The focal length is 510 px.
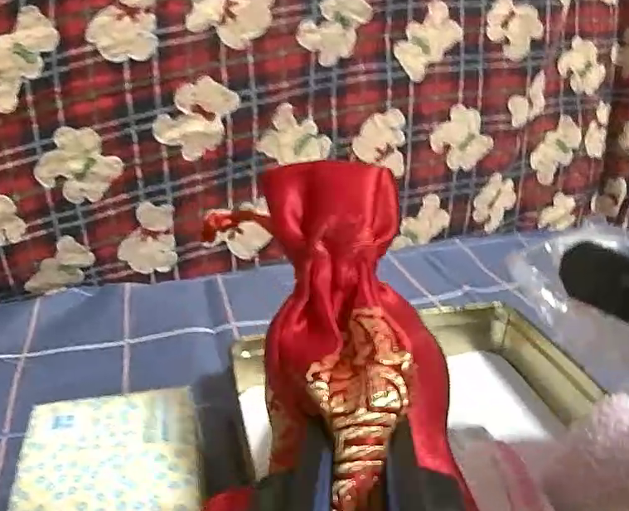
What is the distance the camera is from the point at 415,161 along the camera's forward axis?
0.528 metres

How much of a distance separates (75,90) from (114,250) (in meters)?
0.156

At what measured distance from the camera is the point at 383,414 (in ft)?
0.340

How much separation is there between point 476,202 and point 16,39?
0.505 metres

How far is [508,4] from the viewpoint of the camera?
47.6cm

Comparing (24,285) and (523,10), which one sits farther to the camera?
(523,10)

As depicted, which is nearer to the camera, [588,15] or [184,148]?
[184,148]

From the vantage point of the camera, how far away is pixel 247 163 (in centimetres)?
46.6

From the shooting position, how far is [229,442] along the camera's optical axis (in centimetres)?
28.8

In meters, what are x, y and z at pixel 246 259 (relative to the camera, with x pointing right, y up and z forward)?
(-0.070, -0.004, 0.516)

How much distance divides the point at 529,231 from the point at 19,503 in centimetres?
61.3

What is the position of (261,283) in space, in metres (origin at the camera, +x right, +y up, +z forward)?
(-0.050, -0.026, 0.472)

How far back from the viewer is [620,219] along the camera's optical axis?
627 mm

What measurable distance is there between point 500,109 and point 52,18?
458 mm

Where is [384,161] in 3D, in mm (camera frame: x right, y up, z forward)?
(71, 99, 516)

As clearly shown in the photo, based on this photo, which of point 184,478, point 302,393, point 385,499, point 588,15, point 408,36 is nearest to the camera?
point 385,499

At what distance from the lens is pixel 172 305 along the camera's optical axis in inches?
17.15

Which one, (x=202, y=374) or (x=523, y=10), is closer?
(x=202, y=374)

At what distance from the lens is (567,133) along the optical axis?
0.570 m

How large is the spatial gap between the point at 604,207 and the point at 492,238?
20.9 cm

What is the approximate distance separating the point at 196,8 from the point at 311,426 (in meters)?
0.380

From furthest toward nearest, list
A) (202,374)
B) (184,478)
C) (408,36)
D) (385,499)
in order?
(408,36) > (202,374) > (184,478) > (385,499)

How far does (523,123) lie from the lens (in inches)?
21.34
